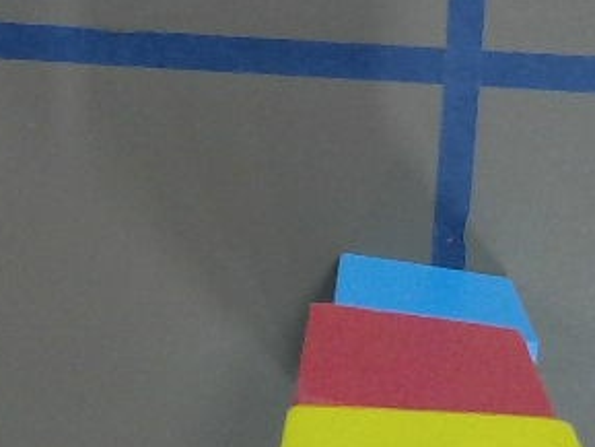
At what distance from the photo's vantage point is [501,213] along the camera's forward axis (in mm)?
266

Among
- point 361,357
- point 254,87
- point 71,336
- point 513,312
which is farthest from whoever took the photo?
point 71,336

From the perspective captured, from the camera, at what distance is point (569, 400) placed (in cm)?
28.0

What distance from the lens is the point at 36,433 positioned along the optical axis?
11.59 inches

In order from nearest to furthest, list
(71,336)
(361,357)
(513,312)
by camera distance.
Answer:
(361,357) < (513,312) < (71,336)

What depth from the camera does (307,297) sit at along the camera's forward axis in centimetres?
27.7

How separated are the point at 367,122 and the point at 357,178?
0.016 meters

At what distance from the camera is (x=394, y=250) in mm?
271

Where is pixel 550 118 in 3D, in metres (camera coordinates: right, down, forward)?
(0.070, -0.029, 0.258)

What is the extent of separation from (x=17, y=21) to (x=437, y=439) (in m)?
0.169

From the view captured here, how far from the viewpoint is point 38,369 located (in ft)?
0.948

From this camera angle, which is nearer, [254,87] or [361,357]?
[361,357]

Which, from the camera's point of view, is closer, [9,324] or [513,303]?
[513,303]

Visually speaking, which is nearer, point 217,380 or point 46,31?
point 46,31

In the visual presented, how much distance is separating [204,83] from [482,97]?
3.02 inches

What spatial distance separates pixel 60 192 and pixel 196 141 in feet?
0.136

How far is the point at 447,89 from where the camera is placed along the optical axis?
0.847ft

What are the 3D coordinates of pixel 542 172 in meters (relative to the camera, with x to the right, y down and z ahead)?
(0.068, -0.014, 0.262)

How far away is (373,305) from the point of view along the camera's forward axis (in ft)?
0.787

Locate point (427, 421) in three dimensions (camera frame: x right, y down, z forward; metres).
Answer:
(0.022, 0.034, 0.166)

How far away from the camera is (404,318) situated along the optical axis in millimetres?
215

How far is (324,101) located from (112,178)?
2.49 inches

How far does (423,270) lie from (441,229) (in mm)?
13
